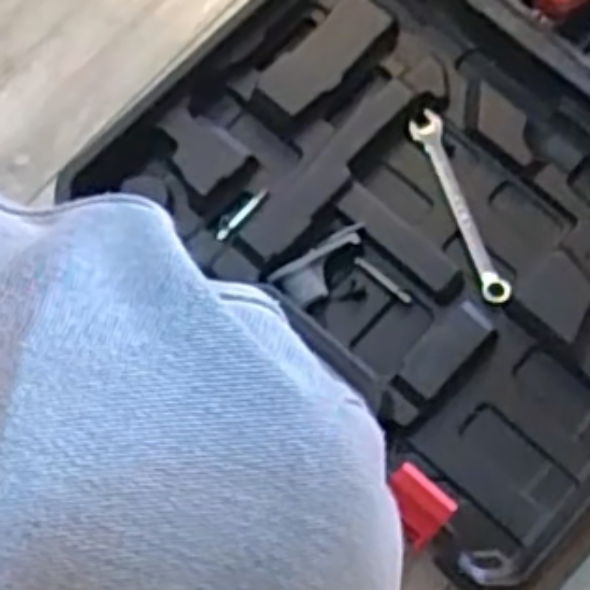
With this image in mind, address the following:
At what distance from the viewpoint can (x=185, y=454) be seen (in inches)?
8.69

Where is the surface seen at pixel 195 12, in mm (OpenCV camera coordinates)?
(-75, -217, 878)

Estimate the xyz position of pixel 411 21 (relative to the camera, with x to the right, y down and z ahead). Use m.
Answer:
(0.090, -0.209, 0.856)

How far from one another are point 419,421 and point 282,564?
53.0 cm

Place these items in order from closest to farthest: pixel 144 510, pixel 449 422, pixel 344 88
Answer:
pixel 144 510 < pixel 449 422 < pixel 344 88

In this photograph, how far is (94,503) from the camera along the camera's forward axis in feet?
0.695

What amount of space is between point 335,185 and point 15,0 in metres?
0.291

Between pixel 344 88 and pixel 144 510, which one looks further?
pixel 344 88

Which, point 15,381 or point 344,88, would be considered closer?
point 15,381

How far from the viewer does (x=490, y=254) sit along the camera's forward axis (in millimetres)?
802

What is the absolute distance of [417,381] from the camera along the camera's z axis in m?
0.746

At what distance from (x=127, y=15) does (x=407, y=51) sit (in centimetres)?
21.6

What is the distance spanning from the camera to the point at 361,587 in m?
0.239

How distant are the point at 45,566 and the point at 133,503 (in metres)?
0.019

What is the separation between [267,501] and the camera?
0.223 metres

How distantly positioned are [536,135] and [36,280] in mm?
642

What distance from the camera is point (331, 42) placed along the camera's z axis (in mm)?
849

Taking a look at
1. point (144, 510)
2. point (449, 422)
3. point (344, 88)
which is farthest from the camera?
point (344, 88)

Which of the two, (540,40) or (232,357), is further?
(540,40)

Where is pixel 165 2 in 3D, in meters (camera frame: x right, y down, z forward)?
(-0.098, -0.225, 0.885)

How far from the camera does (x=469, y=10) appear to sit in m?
0.829

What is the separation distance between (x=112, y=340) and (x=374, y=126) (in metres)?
0.617

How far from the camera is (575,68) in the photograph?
0.799 metres
